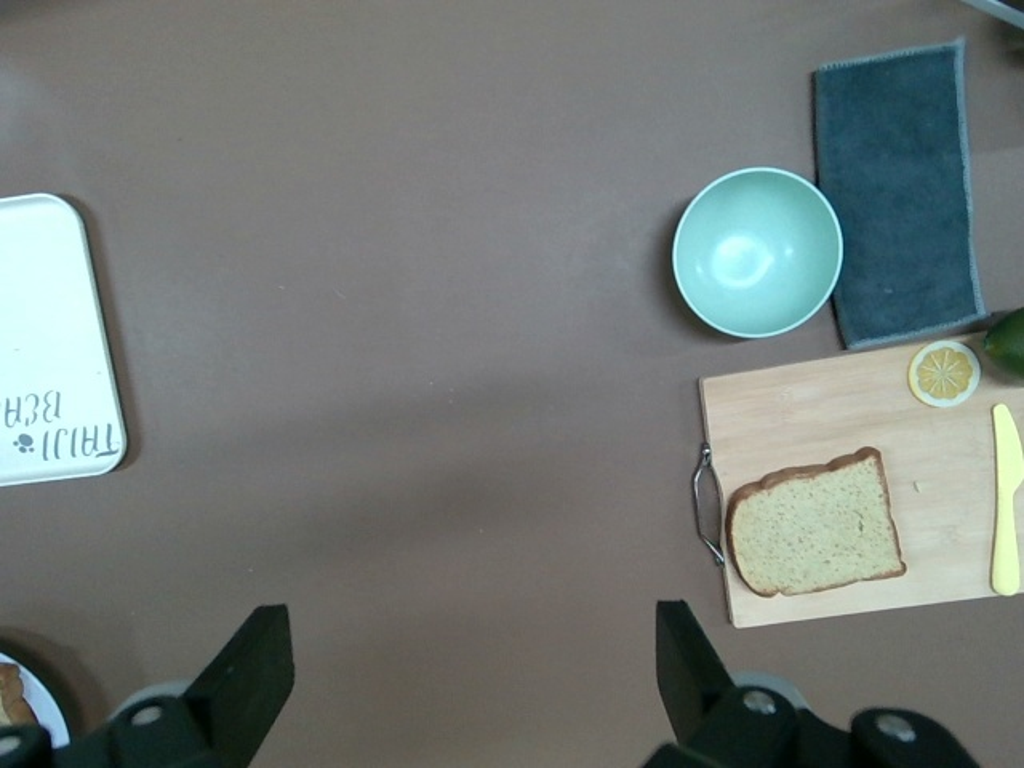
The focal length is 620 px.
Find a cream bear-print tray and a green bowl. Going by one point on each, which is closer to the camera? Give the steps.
Cream bear-print tray: at (61, 424), depth ≈ 59.3 cm
Green bowl: at (759, 239), depth ≈ 52.5 cm
Depths: 52.5 < 59.3
Closer to the camera: green bowl
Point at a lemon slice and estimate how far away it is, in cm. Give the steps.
Location: (944, 376)
Edge pixels: (909, 374), (980, 374)
Size in pixels = 980 - 909 = 71 px
True size ≈ 5.9 cm
Depth = focal length * true size / size in pixels = 620 * 5.9 / 71 = 51.5 cm
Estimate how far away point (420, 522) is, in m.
0.585
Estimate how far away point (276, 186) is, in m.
0.558
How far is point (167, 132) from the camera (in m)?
0.559
